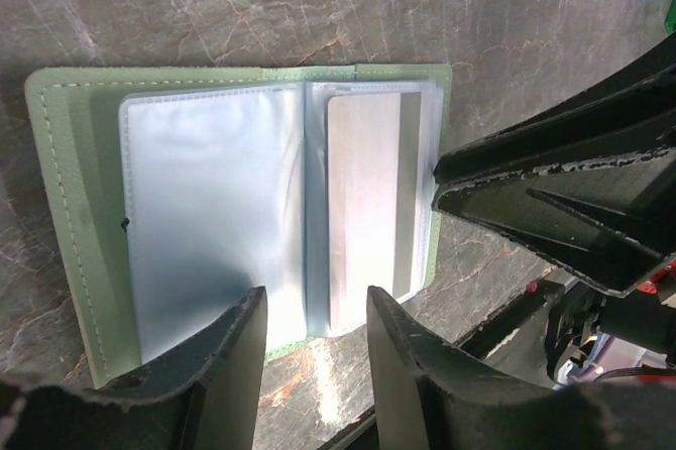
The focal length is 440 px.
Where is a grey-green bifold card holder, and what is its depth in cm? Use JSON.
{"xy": [75, 96], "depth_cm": 10.4}
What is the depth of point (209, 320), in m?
0.139
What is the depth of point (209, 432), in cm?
7.0
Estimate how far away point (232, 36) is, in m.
0.125
